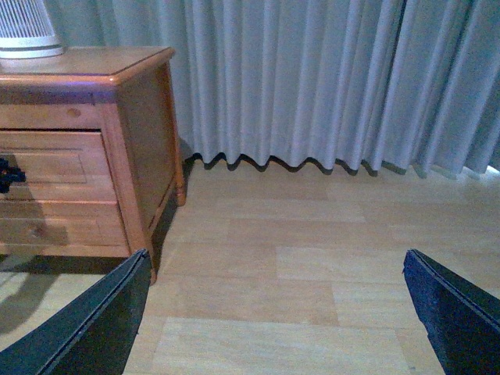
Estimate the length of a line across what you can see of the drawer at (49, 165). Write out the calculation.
Physical size: about 18.1 cm
Endpoints: (12, 165), (107, 166)
Size in pixels = sqrt((107 - 12)^2 + (166 - 165)^2) = 95 px
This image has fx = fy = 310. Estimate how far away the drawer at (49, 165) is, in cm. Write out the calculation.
Distance = focal length * physical size / size in pixels = 310 * 18.1 / 95 = 59.1 cm
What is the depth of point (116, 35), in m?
0.987
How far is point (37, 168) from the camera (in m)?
0.588
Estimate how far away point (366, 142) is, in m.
1.175
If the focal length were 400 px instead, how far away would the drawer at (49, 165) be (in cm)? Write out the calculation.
Distance = focal length * physical size / size in pixels = 400 * 18.1 / 95 = 76.2 cm
